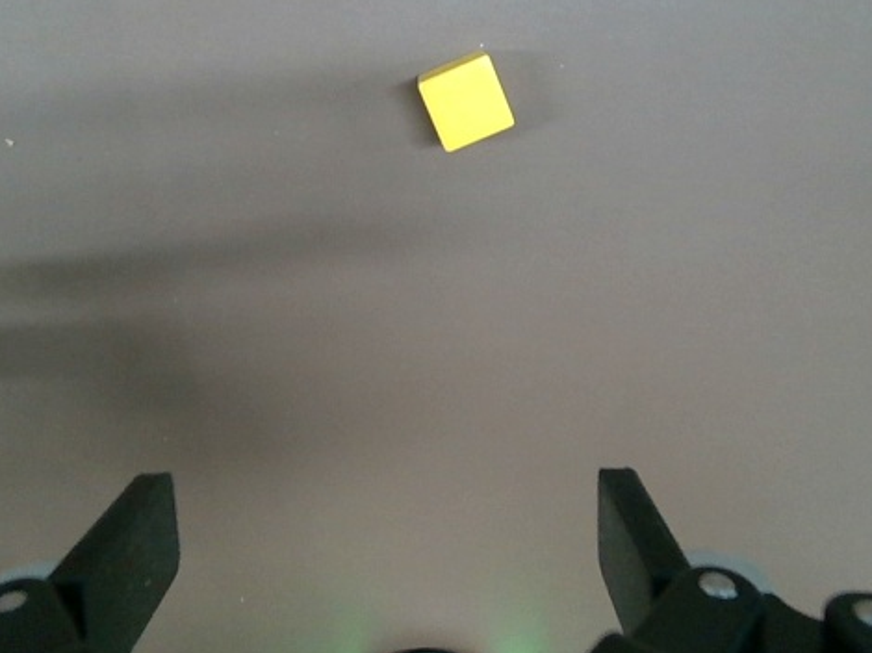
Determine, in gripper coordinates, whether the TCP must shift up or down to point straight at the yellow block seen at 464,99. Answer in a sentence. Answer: Go up.
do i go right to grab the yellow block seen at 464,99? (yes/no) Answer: yes
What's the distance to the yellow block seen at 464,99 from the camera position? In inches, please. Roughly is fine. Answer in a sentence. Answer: It's about 18 in away.
